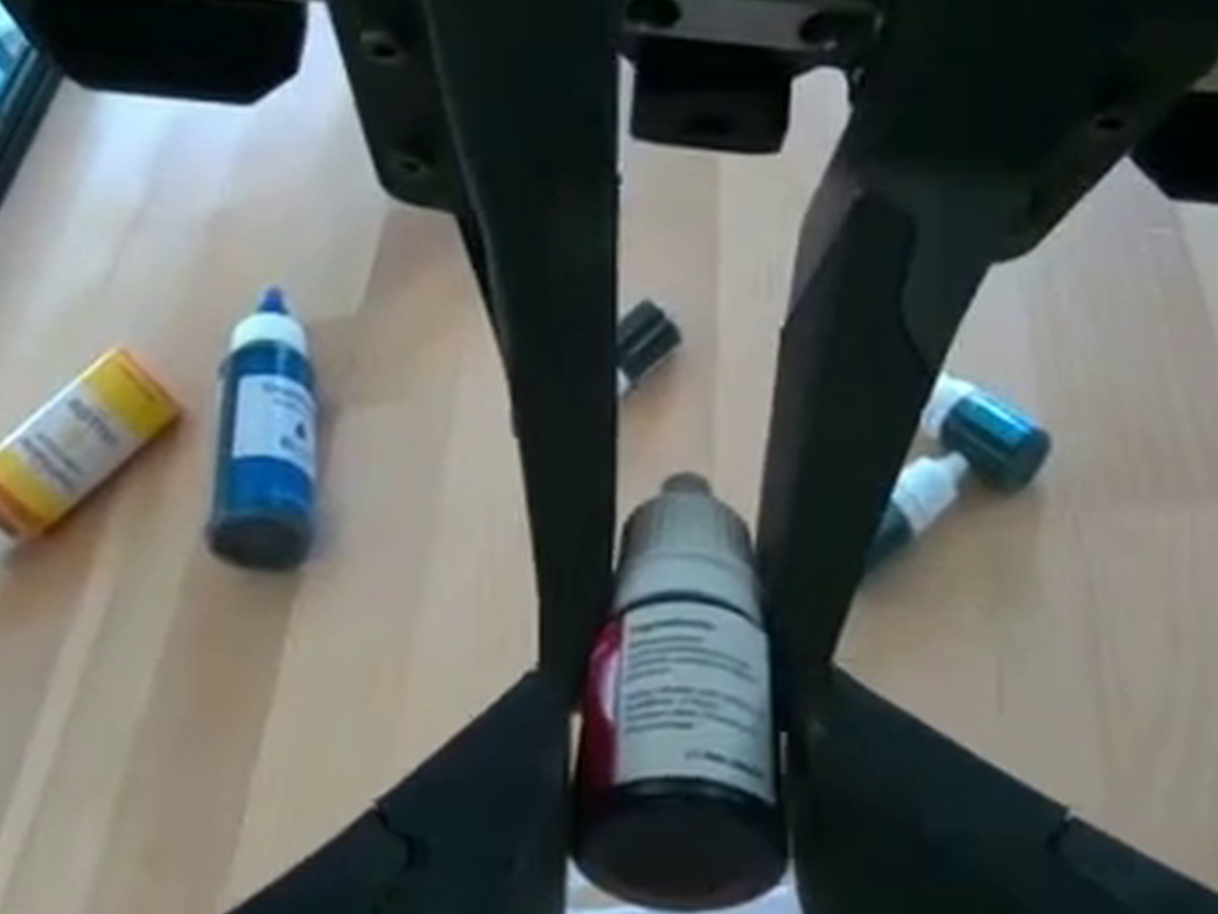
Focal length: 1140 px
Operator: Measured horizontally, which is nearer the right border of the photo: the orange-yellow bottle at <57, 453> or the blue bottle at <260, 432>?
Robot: the blue bottle
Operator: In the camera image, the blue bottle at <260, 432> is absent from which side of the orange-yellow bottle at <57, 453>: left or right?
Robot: left
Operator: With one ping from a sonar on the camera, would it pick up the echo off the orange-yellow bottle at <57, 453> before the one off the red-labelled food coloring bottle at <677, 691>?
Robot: no
